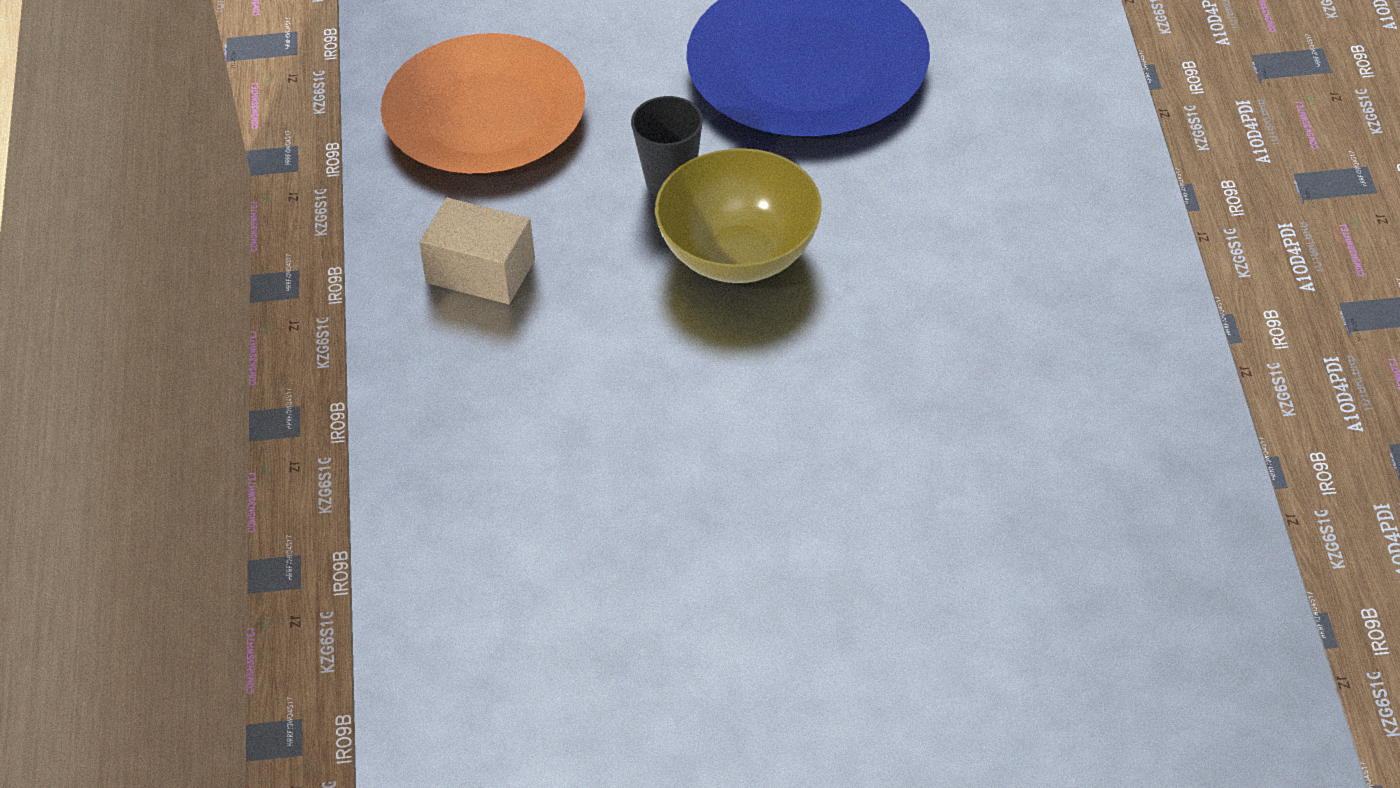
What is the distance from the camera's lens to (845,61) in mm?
2898

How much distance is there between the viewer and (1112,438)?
2548 millimetres

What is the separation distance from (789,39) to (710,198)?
27.2 centimetres

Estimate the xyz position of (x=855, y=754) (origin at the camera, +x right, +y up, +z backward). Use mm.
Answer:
(133, -308, -2327)

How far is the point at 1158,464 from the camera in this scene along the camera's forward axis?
2.525 metres

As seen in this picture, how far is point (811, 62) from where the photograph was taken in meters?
2.899

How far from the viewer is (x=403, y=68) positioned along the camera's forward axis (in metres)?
2.891

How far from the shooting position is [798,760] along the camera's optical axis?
232.5cm

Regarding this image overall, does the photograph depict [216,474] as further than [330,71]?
No

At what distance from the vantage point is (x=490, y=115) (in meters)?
2.861

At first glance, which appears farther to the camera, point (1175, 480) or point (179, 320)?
point (179, 320)

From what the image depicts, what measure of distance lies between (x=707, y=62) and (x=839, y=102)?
15.0 centimetres

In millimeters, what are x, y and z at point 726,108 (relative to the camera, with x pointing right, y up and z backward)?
(28, 298, -2836)

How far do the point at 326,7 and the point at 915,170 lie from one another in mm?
1554

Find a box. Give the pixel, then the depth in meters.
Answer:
[477, 250], 2.654 meters

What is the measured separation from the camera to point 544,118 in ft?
9.362

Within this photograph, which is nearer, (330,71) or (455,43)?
(455,43)

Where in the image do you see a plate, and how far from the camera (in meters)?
(483, 103), 2.874 meters

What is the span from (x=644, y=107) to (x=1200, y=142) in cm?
132.8
